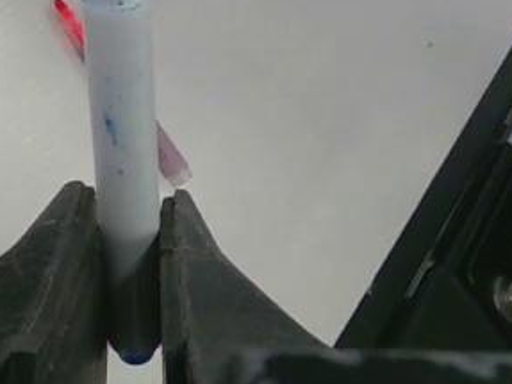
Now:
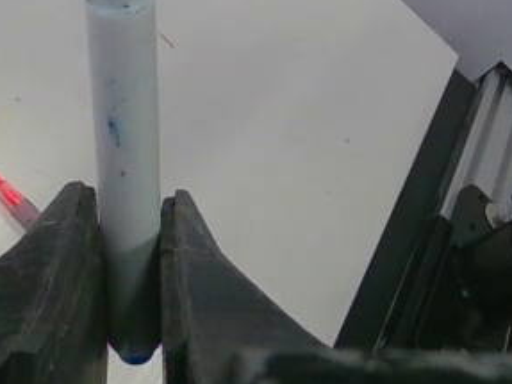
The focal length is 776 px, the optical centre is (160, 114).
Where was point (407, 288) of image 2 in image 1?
[465, 210]
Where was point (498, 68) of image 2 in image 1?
out of view
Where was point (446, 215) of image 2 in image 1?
out of view
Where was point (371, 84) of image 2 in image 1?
out of view
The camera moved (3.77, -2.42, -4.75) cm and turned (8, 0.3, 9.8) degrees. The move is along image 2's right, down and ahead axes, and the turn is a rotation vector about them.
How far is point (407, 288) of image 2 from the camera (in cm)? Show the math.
In image 1: (465, 210)
Lens distortion: small
With the camera's turn undone = (465, 210) rotated by (-8, -0.3, -9.8) degrees = (489, 267)
Parallax in x = 489 - 407 = 82 px
Pixels from centre = 489 - 160 = 329 px
Depth = (focal length * move right - pixels from centre * move ahead) / parallax = (776 * 3.77 - 329 * (-4.75)) / 82 = (2925.52 - (-1562.75)) / 82 = 4488.27 / 82 = 54.7 cm
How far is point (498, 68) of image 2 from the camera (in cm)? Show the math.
In image 1: out of view, so can't triangulate
Depth ~ 79.4 cm
